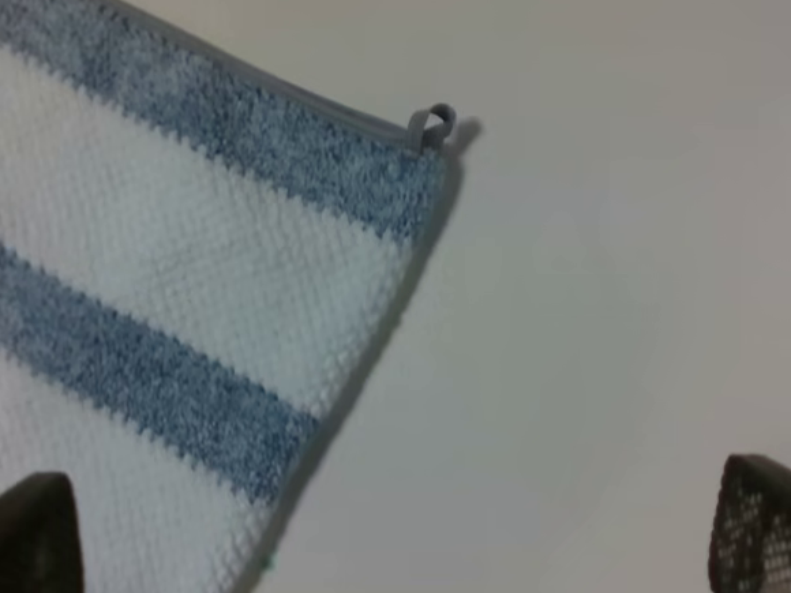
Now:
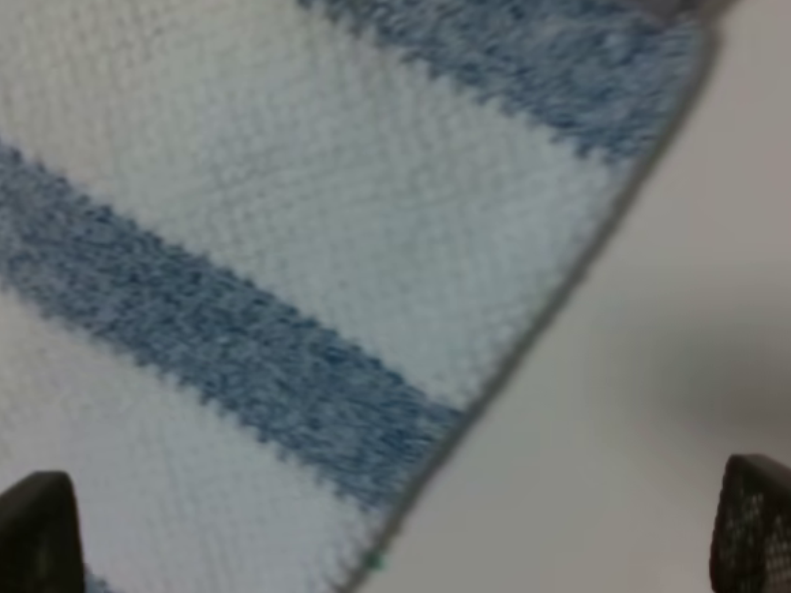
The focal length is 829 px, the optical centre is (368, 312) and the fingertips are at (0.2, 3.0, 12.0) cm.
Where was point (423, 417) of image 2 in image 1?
[291, 423]
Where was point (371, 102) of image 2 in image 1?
[251, 213]
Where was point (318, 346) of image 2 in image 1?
[220, 380]
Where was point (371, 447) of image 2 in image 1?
[255, 449]
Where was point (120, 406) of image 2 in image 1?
[81, 442]
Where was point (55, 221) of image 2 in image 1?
[47, 305]
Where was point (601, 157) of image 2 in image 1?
[391, 236]
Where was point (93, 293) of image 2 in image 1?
[68, 354]
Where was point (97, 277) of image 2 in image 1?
[72, 342]
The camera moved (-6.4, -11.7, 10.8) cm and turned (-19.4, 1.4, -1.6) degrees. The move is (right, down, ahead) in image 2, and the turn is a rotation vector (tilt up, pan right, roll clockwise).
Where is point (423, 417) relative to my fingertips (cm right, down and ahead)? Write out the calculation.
Match in image 1: (291, 423)
Lens distortion: small
Without the rotation = (291, 423) rotated by (19.4, -1.4, 1.6) degrees = (270, 137)
Parallax in y = 137 − 417 = -280 px
Pixels from centre = 137 − 312 = -175 px
Depth = (focal length × move down − pixels from centre × move ahead) ÷ parallax = (829 × (-11.7) − (-175) × 10.8) ÷ (-280) = (-9699.3 − (-1890)) ÷ (-280) = -7809.3 ÷ (-280) = 27.9 cm
Right of the camera = (x − centre x) × depth ÷ focal length = (423 − 368) × 27.9 ÷ 829 = 1.9 cm
Down from the camera = (y − centre y) × depth ÷ focal length = (417 − 312) × 27.9 ÷ 829 = 3.5 cm
Offset = (right, down, depth) − fingertips = (1.9, 3.5, 27.9) − (0.2, 3.0, 12.0) = (1.7, 0.5, 15.9) cm
Between the fingers? no
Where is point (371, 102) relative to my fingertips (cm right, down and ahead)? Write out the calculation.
Match in image 1: (251, 213)
Lens distortion: small
Without the rotation = (251, 213) rotated by (19.4, -1.4, 1.6) degrees = (224, -101)
Parallax in y = -101 − 102 = -203 px
Pixels from centre = -101 − 312 = -413 px
Depth = (focal length × move down − pixels from centre × move ahead) ÷ parallax = (829 × (-11.7) − (-413) × 10.8) ÷ (-203) = (-9699.3 − (-4460.4)) ÷ (-203) = -5238.9 ÷ (-203) = 25.8 cm
Right of the camera = (x − centre x) × depth ÷ focal length = (371 − 368) × 25.8 ÷ 829 = 0.1 cm
Down from the camera = (y − centre y) × depth ÷ focal length = (102 − 312) × 25.8 ÷ 829 = -6.5 cm
Offset = (right, down, depth) − fingertips = (0.1, -6.5, 25.8) − (0.2, 3.0, 12.0) = (-0.1, -9.5, 13.8) cm
Between the fingers? no
